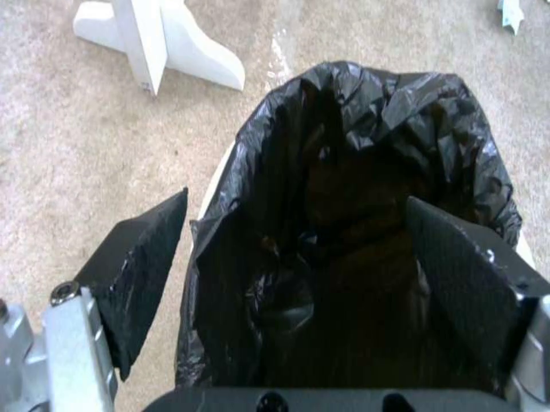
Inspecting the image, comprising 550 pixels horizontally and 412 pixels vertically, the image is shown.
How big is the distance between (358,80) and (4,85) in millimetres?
547

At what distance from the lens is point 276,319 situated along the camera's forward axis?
38.9 cm

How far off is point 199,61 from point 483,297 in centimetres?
47.5

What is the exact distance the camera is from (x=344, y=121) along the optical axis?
21.1cm

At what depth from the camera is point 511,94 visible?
2.113 feet

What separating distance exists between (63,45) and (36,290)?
0.31 metres

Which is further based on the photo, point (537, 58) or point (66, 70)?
point (537, 58)

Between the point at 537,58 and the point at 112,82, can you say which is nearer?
the point at 112,82

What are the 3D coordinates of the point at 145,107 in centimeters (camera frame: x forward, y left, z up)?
(47.1, 22.0, 12.3)

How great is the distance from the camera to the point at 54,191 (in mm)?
413

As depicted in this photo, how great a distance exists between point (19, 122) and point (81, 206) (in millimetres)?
144

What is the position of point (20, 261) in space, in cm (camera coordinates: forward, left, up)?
(38.3, 35.3, -6.0)

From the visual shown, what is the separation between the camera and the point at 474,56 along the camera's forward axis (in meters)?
0.65

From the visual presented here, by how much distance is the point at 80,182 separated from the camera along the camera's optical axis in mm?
423

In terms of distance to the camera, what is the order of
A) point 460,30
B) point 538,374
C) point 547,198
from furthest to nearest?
point 460,30 → point 547,198 → point 538,374

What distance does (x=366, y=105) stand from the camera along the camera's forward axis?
21.0 centimetres

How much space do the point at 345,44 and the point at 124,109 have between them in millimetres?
440

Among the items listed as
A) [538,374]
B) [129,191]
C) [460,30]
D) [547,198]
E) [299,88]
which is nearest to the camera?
[538,374]

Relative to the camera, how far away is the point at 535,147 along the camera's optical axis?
24.31 inches

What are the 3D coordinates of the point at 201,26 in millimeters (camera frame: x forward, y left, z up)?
(529, 139, 255)

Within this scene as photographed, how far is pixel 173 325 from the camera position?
15.74 inches

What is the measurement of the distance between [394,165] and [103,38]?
49.1 cm

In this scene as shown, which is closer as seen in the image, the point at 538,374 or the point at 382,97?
the point at 538,374
